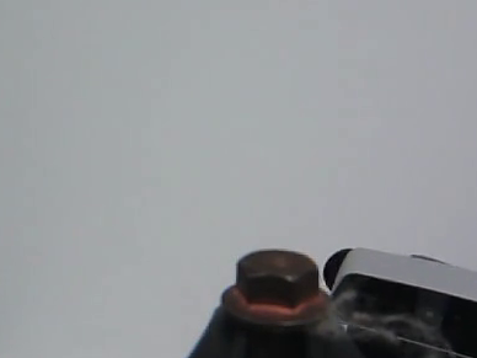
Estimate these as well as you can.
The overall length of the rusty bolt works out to 1.4 centimeters.
